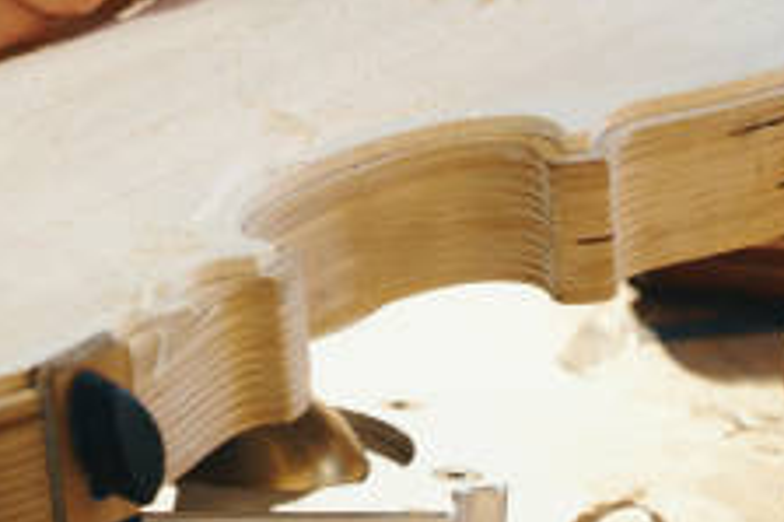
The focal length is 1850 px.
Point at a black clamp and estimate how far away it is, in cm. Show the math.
Position in the image: (113, 439)
Edges: (82, 369), (145, 502)
Size in the image = √((145 - 82)² + (502 - 369)²) = 147 px
True size ≈ 2.8 cm
Depth = focal length × true size / size in the image = 1850 × 2.8 / 147 = 35.2 cm
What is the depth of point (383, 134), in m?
0.438
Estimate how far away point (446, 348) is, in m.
0.688
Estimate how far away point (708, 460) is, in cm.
62.3
